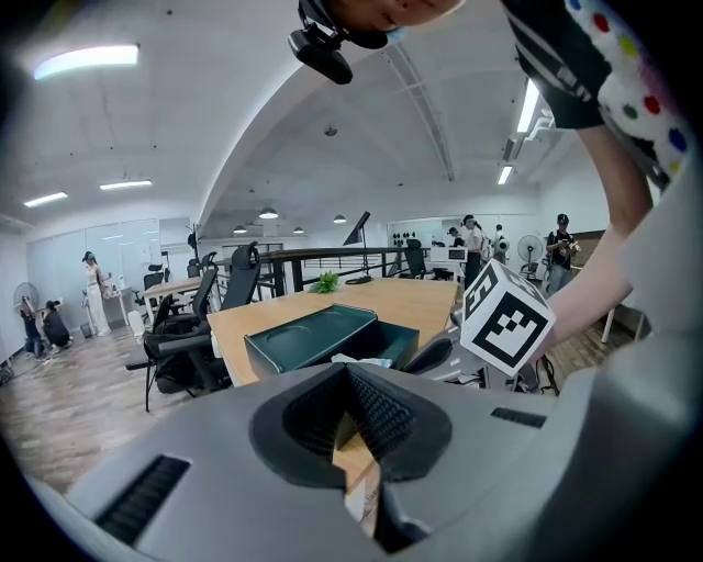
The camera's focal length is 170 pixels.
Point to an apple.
not found
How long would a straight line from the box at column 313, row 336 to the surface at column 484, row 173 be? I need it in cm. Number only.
678
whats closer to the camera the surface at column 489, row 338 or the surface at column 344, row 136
surface at column 489, row 338
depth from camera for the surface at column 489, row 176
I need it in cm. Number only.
404
